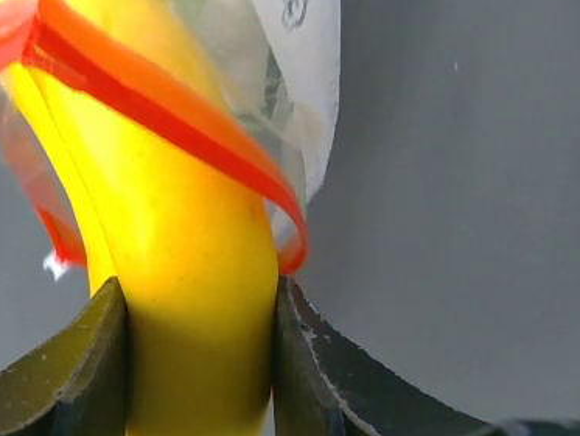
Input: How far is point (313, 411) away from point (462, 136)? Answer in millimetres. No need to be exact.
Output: About 233 millimeters.
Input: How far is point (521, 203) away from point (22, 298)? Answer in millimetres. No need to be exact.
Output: About 280 millimeters.
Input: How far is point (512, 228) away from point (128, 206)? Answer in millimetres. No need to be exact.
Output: About 213 millimeters.
